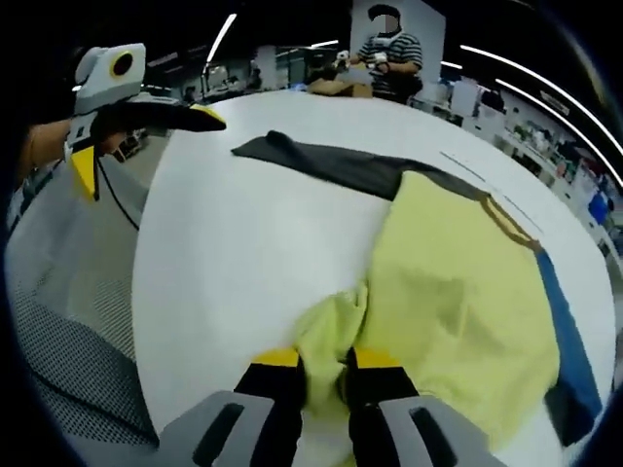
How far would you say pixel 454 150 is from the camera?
396mm

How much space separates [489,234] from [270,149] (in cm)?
34.2

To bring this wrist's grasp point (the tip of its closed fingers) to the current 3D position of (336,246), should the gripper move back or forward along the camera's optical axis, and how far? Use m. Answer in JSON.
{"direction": "forward", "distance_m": 0.039}

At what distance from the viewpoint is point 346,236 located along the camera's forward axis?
17.4 centimetres

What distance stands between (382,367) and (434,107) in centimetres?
307.8

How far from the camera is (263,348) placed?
0.376 feet

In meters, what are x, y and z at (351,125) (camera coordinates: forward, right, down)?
(0.437, 0.073, -0.302)

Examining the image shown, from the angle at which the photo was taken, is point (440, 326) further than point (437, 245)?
No

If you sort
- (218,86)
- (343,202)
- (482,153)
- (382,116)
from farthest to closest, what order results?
(218,86), (382,116), (482,153), (343,202)

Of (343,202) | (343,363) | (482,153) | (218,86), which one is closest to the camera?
(343,363)

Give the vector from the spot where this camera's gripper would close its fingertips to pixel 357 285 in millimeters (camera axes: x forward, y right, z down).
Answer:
(12, 14, -30)

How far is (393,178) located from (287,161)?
5.86 inches

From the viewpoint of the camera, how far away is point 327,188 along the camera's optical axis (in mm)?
223

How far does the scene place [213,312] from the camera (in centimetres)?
13.0

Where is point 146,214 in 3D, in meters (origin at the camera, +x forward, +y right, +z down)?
(0.216, -0.254, -0.051)

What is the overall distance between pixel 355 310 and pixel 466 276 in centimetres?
9.8

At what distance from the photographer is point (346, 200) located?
0.683 feet

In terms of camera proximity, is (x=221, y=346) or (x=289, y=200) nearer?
(x=221, y=346)

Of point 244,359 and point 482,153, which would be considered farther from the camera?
point 482,153

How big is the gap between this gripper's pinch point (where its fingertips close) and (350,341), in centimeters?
2.1

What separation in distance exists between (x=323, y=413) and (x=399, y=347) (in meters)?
0.060

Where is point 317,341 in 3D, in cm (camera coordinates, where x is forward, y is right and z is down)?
(10.4, -0.2, 4.9)

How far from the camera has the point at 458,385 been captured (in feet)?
0.284

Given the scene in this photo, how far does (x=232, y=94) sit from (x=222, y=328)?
5.111 meters

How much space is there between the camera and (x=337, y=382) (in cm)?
9.3

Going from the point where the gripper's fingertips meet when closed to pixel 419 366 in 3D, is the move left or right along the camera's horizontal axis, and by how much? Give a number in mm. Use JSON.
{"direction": "right", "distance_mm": 47}

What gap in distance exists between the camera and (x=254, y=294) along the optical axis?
14.0cm
